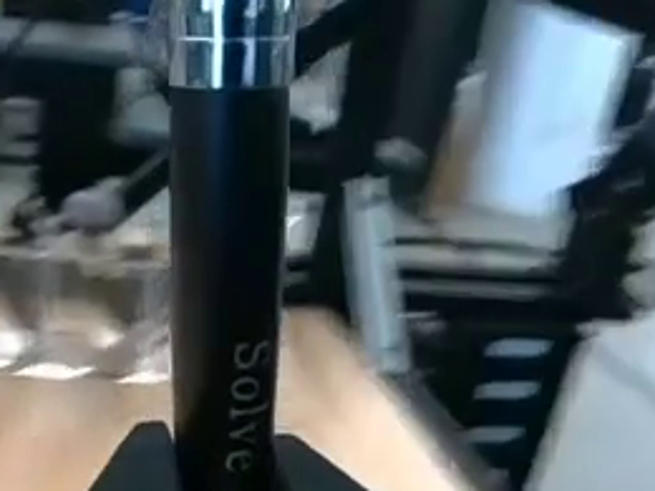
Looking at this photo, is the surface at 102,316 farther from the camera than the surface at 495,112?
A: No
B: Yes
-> A
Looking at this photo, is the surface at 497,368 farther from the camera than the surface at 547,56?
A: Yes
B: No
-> B
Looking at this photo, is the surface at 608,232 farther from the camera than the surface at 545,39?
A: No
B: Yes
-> A
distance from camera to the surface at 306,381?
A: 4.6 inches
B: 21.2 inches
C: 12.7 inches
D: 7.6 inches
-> B
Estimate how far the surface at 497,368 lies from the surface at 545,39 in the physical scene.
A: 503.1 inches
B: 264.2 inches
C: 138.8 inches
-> C
